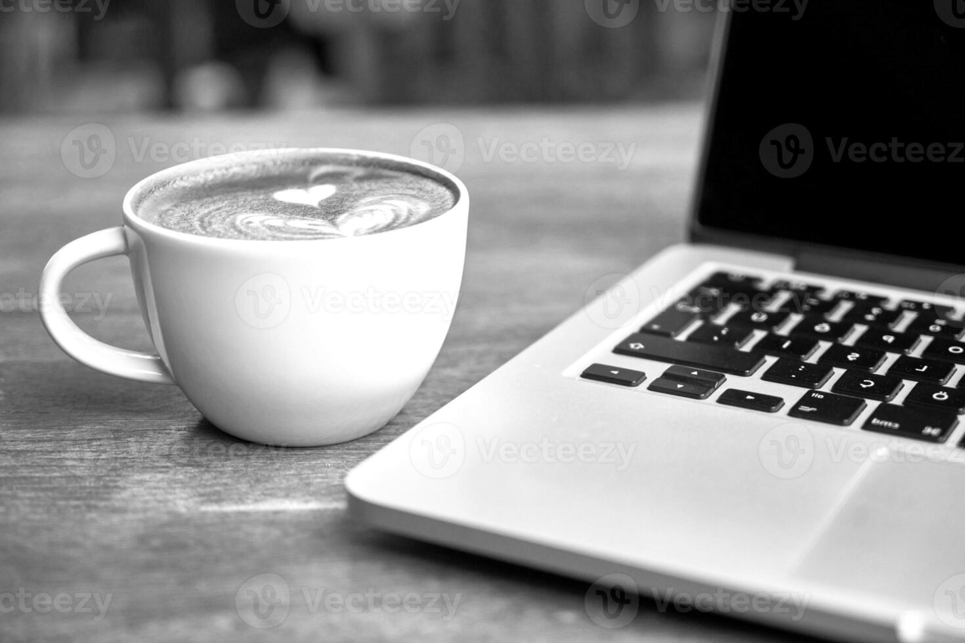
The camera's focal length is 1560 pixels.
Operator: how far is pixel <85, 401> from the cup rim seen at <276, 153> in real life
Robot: 9.3 cm
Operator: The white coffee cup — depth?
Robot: 40.4 cm
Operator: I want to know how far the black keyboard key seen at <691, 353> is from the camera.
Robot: 45.5 cm
